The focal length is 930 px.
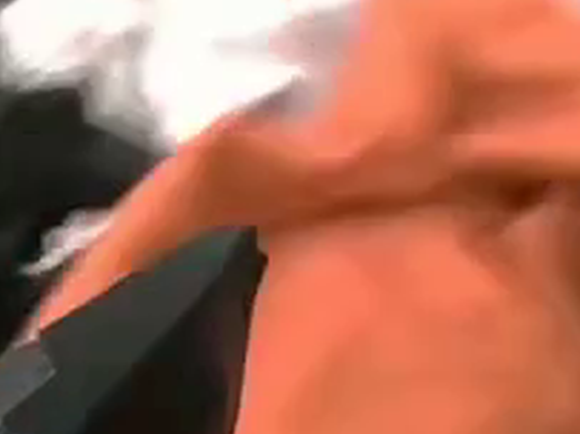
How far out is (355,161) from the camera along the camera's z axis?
18.3 cm

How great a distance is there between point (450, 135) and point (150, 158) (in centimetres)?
7.9

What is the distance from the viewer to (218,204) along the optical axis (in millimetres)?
185

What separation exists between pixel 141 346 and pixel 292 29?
0.303 m

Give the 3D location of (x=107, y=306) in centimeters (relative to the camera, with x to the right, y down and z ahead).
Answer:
(-1.6, 0.8, 8.4)

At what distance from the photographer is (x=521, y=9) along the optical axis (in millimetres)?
194

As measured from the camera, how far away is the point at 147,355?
74 millimetres

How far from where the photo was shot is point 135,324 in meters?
0.080

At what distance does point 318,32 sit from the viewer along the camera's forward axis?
0.359 m

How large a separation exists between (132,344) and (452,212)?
0.124 m

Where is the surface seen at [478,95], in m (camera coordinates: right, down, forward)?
(0.040, -0.026, 0.193)

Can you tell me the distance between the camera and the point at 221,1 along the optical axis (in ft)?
1.294

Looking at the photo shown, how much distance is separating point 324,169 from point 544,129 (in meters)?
0.047

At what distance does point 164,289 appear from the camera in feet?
0.287

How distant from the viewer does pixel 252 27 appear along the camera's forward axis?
0.380 meters

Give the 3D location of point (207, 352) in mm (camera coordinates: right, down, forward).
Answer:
(-7, 12, 88)
